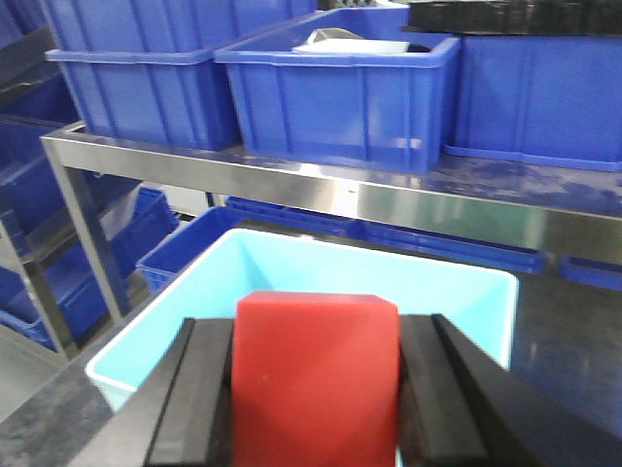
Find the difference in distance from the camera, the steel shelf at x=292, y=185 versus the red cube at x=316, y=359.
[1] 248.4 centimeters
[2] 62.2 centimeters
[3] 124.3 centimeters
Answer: [2]
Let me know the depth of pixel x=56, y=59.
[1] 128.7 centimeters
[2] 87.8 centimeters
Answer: [2]
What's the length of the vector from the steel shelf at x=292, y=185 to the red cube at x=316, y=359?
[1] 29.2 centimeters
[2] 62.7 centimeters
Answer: [2]
